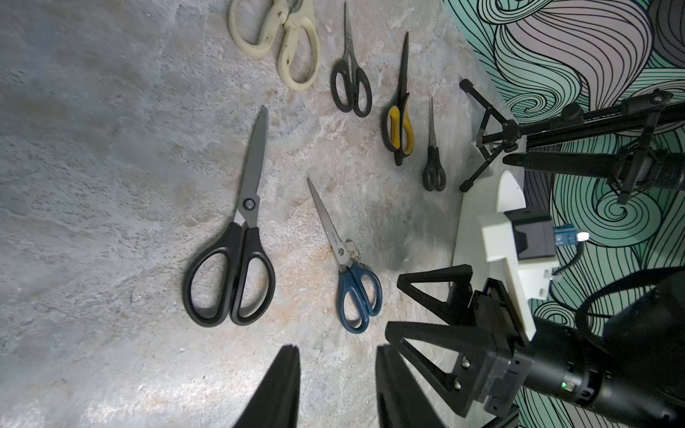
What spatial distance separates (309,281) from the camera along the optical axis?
0.245m

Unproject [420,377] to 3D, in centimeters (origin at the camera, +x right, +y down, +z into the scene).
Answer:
(11.6, 23.0, 36.8)

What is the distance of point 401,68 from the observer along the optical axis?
0.348 metres

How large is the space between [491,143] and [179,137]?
516 millimetres

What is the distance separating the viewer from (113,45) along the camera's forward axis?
15.5 cm

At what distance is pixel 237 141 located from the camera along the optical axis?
0.203 metres

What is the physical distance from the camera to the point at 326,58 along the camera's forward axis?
0.867ft

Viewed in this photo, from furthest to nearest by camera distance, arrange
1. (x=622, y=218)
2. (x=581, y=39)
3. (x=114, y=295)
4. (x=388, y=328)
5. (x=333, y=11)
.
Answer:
1. (x=622, y=218)
2. (x=581, y=39)
3. (x=333, y=11)
4. (x=388, y=328)
5. (x=114, y=295)

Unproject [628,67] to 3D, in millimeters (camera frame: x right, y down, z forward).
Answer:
(600, -287, 532)

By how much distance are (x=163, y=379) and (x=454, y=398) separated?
0.220 m

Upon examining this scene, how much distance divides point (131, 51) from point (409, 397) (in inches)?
9.23

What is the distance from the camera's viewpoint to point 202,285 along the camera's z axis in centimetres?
18.4

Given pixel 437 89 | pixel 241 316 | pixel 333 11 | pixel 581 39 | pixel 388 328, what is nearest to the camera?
pixel 241 316

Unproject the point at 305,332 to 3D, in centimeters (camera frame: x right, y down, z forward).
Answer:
(-3.7, 10.9, 24.0)

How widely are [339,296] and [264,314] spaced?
0.083 meters

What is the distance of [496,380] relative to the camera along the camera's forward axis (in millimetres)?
190

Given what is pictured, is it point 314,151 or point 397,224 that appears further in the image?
point 397,224

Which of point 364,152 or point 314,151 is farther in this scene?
point 364,152

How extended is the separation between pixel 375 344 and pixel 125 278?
0.855ft

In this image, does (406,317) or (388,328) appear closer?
(388,328)

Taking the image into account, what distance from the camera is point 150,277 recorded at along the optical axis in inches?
6.48

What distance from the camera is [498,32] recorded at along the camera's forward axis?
19.84 inches

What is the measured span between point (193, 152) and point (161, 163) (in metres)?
0.022
